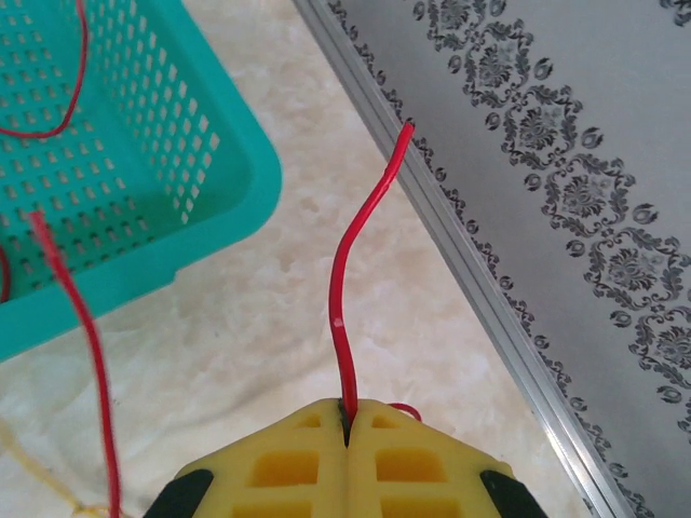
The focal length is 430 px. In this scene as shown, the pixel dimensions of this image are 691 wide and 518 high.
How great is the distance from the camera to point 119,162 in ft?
0.856

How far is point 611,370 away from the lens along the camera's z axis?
0.324 m

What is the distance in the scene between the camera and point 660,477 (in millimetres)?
320

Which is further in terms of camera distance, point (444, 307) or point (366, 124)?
point (366, 124)

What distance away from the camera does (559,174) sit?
307 millimetres

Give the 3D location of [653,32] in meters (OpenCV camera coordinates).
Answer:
(0.171, -0.128, 0.234)

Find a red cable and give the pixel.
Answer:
[337, 281]

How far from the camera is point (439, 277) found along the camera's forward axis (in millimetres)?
319

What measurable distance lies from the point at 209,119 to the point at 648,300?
0.971 ft

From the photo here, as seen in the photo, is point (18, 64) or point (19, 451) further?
point (18, 64)

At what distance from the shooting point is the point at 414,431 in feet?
0.250

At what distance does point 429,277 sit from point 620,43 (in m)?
0.186

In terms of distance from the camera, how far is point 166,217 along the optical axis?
257 mm

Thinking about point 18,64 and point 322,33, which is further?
point 322,33

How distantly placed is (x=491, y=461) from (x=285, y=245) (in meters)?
0.234

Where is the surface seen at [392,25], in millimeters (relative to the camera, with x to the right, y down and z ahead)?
(43, -222, 392)

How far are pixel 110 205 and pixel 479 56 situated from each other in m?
0.286

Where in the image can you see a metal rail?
[486,292]

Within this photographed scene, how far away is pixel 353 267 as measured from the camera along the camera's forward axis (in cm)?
29.8
